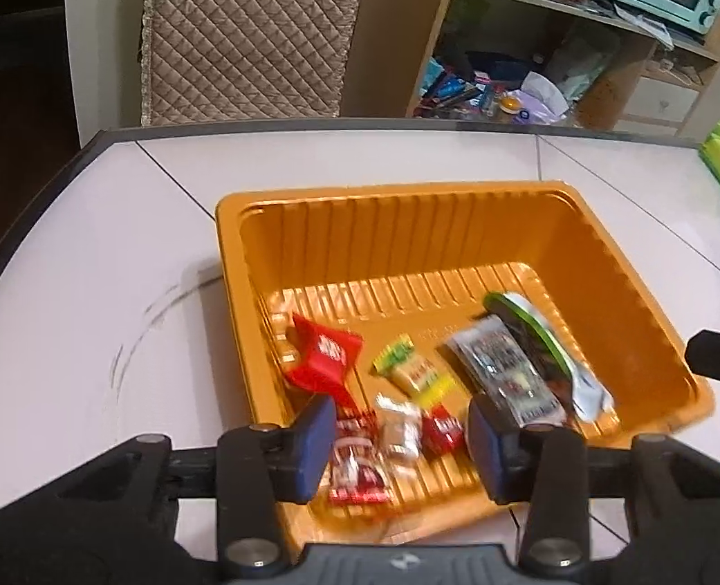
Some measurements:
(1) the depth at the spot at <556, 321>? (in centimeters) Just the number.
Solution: 38.1
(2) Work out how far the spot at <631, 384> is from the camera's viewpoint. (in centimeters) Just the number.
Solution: 32.5
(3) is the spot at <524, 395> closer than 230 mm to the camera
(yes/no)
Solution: no
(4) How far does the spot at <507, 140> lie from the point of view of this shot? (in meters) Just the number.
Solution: 0.544
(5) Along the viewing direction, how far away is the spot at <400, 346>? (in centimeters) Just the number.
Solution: 32.4
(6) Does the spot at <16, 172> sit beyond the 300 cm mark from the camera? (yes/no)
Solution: no
